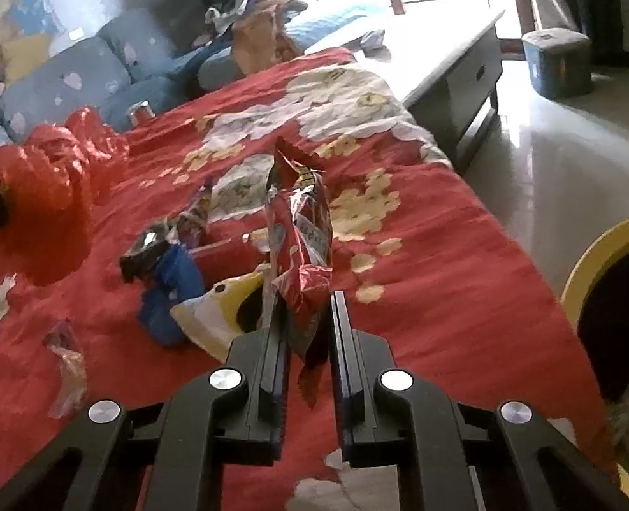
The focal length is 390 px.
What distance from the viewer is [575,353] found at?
0.16m

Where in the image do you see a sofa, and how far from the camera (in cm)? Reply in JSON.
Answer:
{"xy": [56, 88], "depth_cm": 200.7}

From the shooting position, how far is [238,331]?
0.23m

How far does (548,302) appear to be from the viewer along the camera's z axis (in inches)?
7.29

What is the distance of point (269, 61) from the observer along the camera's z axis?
0.98m

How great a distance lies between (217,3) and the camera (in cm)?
222.0

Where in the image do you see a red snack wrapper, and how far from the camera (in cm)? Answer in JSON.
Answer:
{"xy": [299, 228], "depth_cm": 12.9}

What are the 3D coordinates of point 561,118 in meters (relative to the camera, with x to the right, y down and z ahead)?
(0.980, -0.507, 1.249)

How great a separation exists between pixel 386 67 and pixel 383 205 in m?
0.84

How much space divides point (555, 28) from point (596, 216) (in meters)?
1.04

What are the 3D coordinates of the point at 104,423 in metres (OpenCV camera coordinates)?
(-0.041, 0.035, 0.064)

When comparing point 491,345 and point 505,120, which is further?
point 505,120

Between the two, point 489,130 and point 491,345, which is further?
point 489,130

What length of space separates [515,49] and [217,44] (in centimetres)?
176.2

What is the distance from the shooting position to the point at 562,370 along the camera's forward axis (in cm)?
15.5

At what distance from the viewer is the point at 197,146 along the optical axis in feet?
1.70

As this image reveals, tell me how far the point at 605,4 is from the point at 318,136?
5.873ft

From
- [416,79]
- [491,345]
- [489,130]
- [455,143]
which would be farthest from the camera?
[489,130]

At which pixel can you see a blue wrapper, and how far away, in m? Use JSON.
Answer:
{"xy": [171, 292], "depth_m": 0.263}

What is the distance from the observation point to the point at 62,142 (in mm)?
147

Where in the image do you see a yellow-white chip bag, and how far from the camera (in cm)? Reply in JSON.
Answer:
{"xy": [216, 311], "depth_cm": 22.7}

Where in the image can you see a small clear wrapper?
(65,362)

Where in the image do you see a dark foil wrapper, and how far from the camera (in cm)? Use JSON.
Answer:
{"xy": [149, 248], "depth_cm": 26.5}
